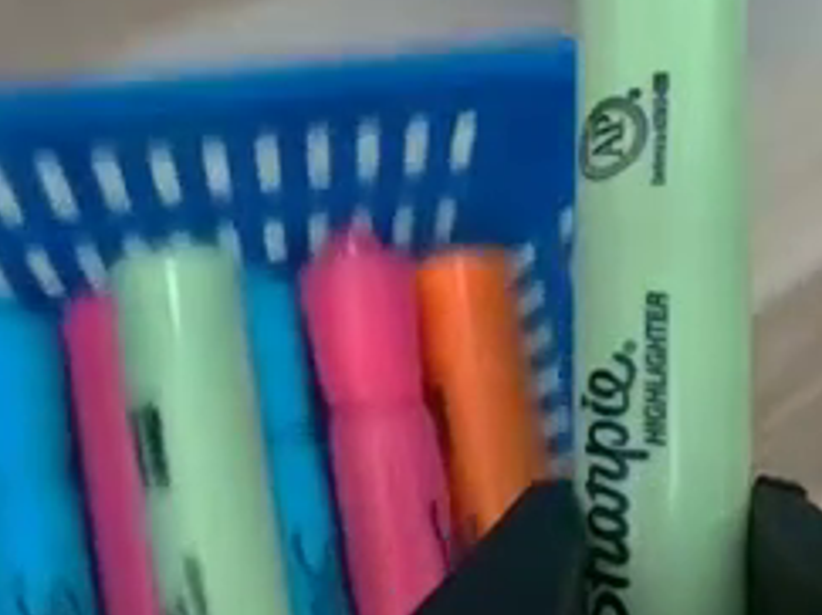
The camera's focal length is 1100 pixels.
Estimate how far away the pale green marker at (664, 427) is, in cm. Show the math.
Physical size ≈ 1.6 cm
Endpoints: (576, 427), (749, 427)
Size in pixels = 749 - 576 = 173 px
Distance from the camera = focal length · physical size / size in pixels = 1100 · 1.6 / 173 = 10.2 cm
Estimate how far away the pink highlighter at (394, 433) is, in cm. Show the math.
Physical size ≈ 1.5 cm
Endpoints: (329, 444), (433, 427)
Size in pixels = √((433 - 329)² + (444 - 427)²) = 105 px
Distance from the camera = focal length · physical size / size in pixels = 1100 · 1.5 / 105 = 15.7 cm
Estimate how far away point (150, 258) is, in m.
0.15
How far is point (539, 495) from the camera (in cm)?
10.2
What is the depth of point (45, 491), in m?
0.16
